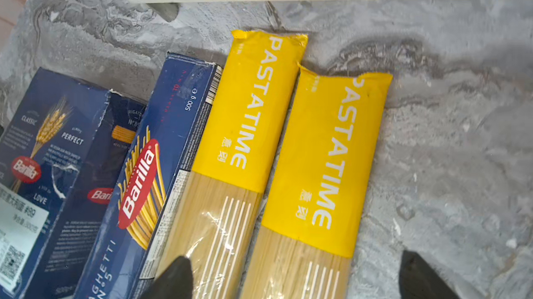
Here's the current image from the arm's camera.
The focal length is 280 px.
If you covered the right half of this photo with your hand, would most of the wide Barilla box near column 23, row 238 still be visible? yes
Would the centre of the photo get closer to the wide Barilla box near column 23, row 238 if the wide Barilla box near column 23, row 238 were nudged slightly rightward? yes
